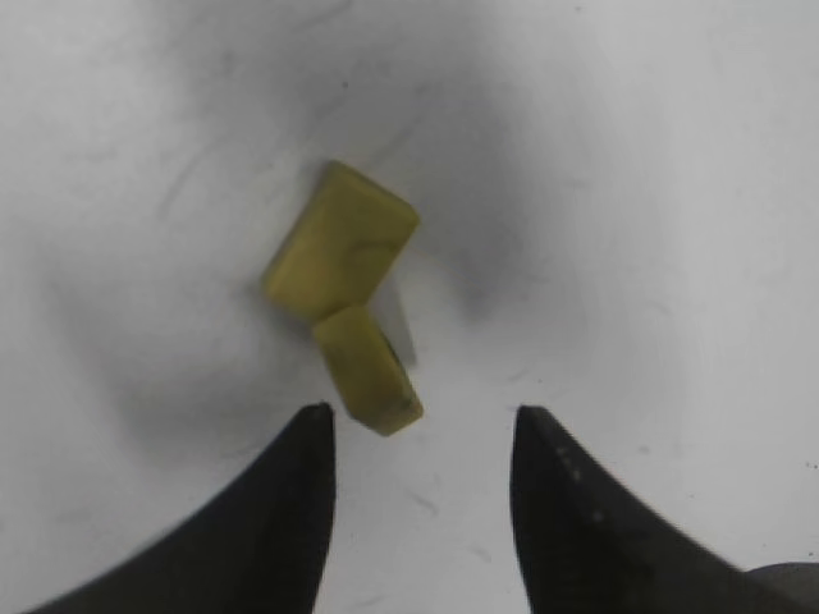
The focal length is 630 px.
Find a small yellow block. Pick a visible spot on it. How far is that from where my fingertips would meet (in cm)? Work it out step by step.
Where the fingertips would meet: at (424, 469), depth ≈ 12.0 cm
Small yellow block: at (367, 374), depth ≈ 12.8 cm
Ahead = object depth − fingertip depth = 12.8 − 12.0 = 0.8 cm
Right of the fingertips ≈ -1.1 cm
Down from the fingertips ≈ -1.7 cm
Distance = √(ahead² + right² + down²) = √(0.8² + (-1.1)² + (-1.7)²) = 2.2 cm
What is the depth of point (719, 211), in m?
0.16
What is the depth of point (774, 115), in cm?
15.6
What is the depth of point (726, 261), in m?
0.17
